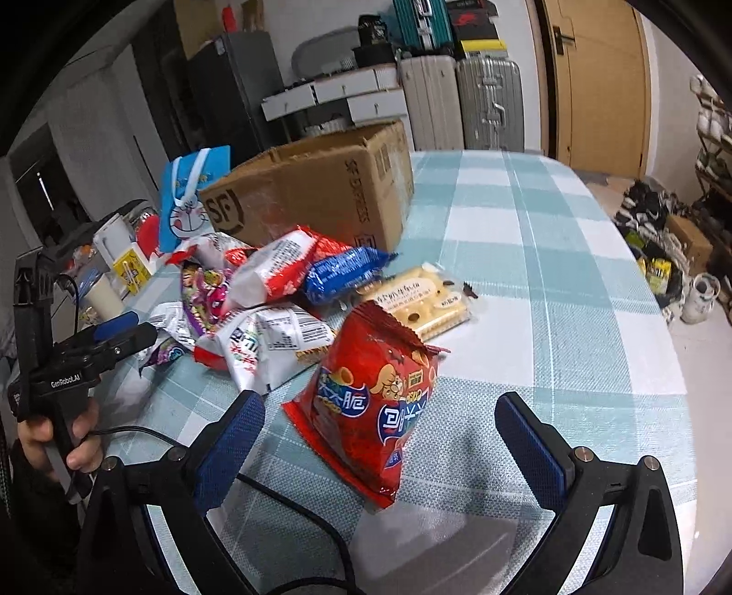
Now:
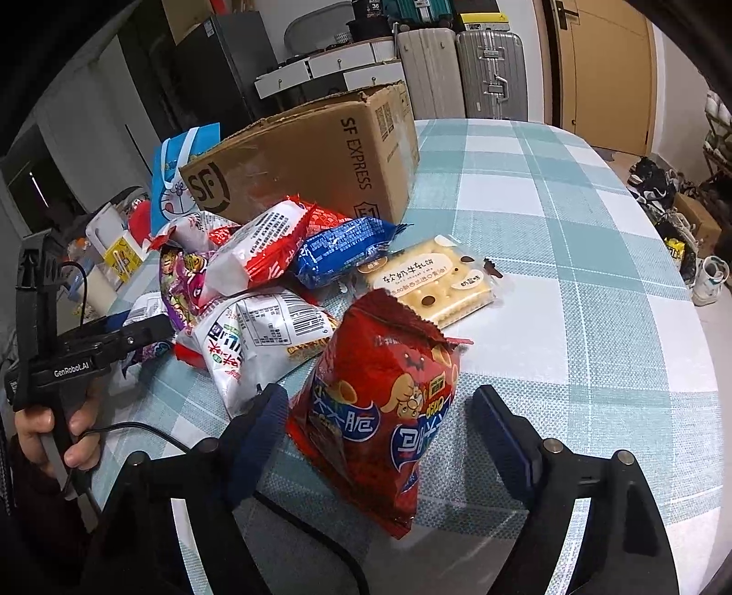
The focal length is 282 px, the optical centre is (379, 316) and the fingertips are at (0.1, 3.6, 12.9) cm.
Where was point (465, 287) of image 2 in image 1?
[444, 306]
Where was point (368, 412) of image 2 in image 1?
[361, 392]
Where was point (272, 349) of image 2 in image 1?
[283, 353]
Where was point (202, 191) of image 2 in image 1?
[219, 213]
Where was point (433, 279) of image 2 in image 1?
[419, 300]
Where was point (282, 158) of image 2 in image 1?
[293, 190]
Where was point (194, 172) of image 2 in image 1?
[212, 196]
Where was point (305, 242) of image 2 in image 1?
[313, 266]
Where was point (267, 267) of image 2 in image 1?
[283, 285]
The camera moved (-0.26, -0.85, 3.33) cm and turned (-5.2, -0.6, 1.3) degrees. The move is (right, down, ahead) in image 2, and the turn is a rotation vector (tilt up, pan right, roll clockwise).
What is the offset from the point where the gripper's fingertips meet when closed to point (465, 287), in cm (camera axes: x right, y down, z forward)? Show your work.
Same point in image 1: (444, 306)
Lens distortion: small
Corrected for the turn = (444, 306) rotated by (5.2, 0.6, -1.3) degrees = (447, 279)
Parallax in x = 447 − 465 = -18 px
Pixels from centre = 447 − 379 = 68 px
Depth = (focal length × move right − pixels from centre × move ahead) / parallax = (282 × (-0.26) − 68 × 3.33) / (-18) = (-73.32 − 226.44) / (-18) = -299.76 / (-18) = 16.7 cm
Right of the camera ≈ 5.2 cm
Down from the camera ≈ -1.8 cm
From the fingertips = (right, down, depth) − fingertips = (5.2, -1.8, 16.7) − (0.1, 3.6, 12.9) = (5.1, -5.4, 3.8) cm
Between the fingers? no
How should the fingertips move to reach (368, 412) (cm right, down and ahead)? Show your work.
Same point in image 1: (361, 392)
Lens distortion: small
Corrected for the turn = (361, 392) rotated by (5.2, 0.6, -1.3) degrees = (366, 365)
Parallax in y = 365 − 412 = -47 px
Pixels from centre = 365 − 316 = 49 px
Depth = (focal length × move down − pixels from centre × move ahead) / parallax = (282 × (-0.85) − 49 × 3.33) / (-47) = (-239.7 − 163.17) / (-47) = -402.87 / (-47) = 8.6 cm
Right of the camera = (x − centre x) × depth / focal length = (368 − 379) × 8.6 / 282 = -0.3 cm
Down from the camera = (y − centre y) × depth / focal length = (412 − 316) × 8.6 / 282 = 2.9 cm
From the fingertips = (right, down, depth) − fingertips = (-0.3, 2.9, 8.6) − (0.1, 3.6, 12.9) = (-0.4, -0.7, -4.3) cm
Between the fingers? maybe
